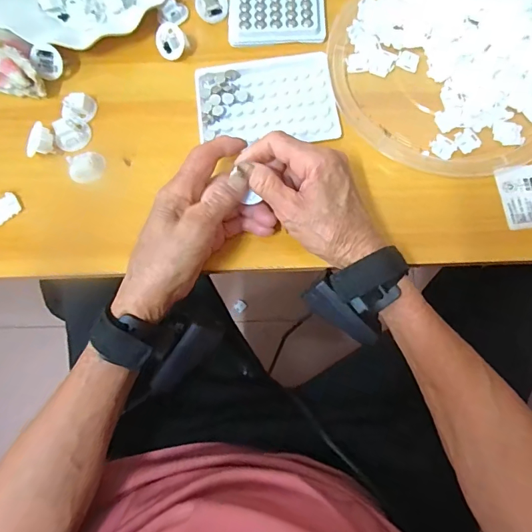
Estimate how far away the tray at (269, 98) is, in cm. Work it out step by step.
Edges: (197, 113), (334, 94)
Physical size ≈ 13.4 cm
Size in the image = sqrt((334 - 197)^2 + (113 - 94)^2) = 138 px
Focal length ≈ 410 px
Distance = focal length * physical size / size in the image = 410 * 13.4 / 138 = 39.8 cm
